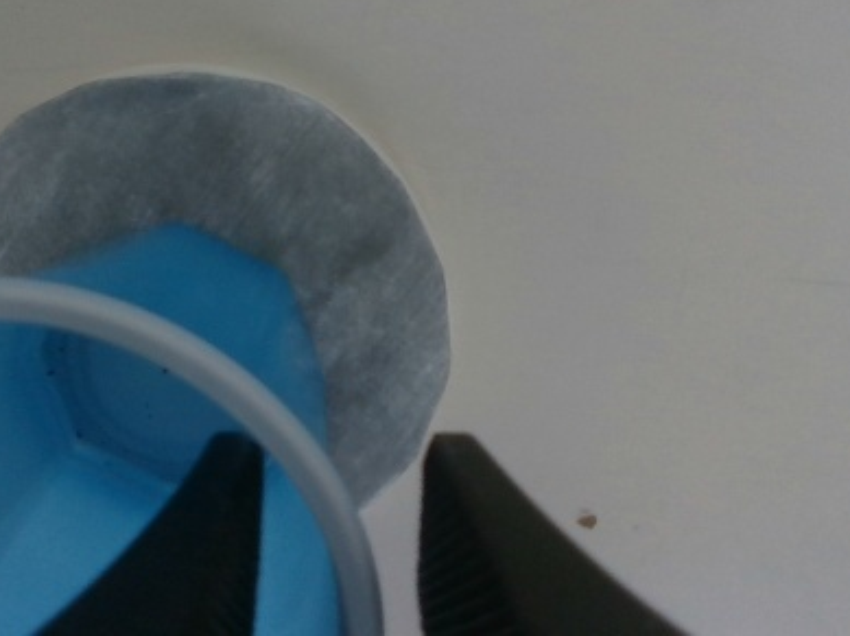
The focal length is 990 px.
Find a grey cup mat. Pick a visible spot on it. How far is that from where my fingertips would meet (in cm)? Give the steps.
Where the fingertips would meet: at (343, 504), depth ≈ 11.9 cm
Grey cup mat: at (243, 178), depth ≈ 16.9 cm
Forward = object depth - fingertip depth = 16.9 - 11.9 = 5.0 cm
Right of the fingertips ≈ -1.4 cm
Down from the fingertips ≈ -4.2 cm
Total distance = √(forward² + right² + down²) = √(5.0² + (-1.4)² + (-4.2)²) = 6.7 cm
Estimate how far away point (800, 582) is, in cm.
18.1
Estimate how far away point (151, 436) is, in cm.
16.7
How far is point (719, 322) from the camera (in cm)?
17.2
